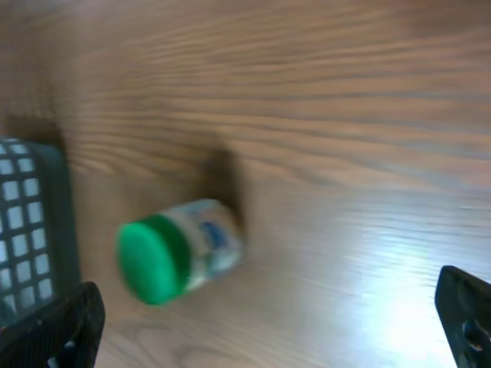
* **the small bottle side relative to gripper (left/right):** left
* **the small bottle depth from viewpoint (cm):** 23.2
